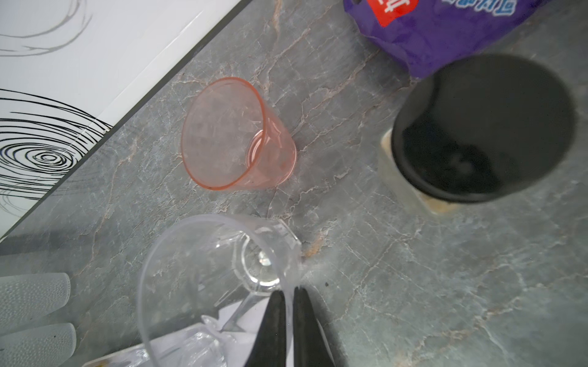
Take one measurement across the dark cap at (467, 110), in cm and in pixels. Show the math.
Physical span ≈ 4.1 cm
Edge pixels: (450, 63), (499, 198)
Span in the image = √((499 - 450)² + (198 - 63)²) = 144 px
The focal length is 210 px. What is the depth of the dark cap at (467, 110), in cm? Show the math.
Depth = focal length · physical span / span in the image = 210 · 4.1 / 144 = 6.0 cm
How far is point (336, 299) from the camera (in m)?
0.17
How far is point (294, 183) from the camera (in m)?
0.20
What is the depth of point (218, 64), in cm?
25.7
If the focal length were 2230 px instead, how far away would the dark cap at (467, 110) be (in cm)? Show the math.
Depth = focal length · physical span / span in the image = 2230 · 4.1 / 144 = 63.5 cm
